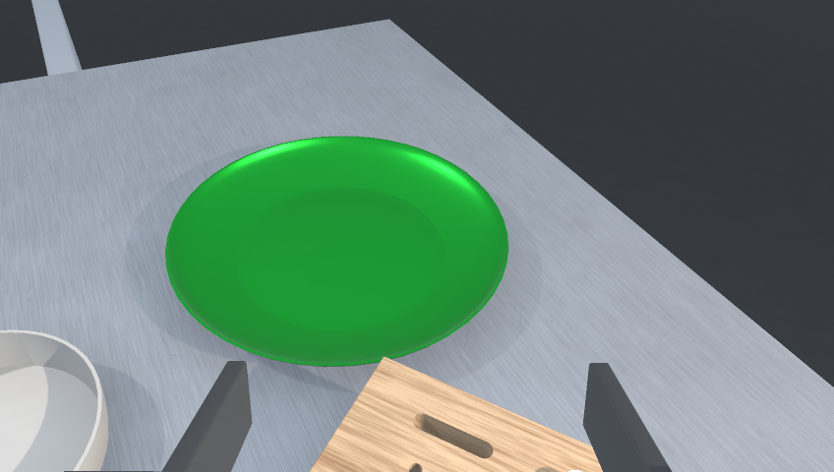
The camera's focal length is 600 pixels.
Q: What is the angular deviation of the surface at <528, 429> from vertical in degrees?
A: ~90°.
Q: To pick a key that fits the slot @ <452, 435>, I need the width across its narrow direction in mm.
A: ~8mm.
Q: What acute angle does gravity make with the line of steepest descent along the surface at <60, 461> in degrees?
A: ~90°.
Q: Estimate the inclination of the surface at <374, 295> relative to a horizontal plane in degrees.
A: ~0°.
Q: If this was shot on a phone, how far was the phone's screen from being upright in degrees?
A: ~42°.
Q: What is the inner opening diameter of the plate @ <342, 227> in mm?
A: ~221mm.
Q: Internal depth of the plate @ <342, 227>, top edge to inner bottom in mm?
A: ~21mm.
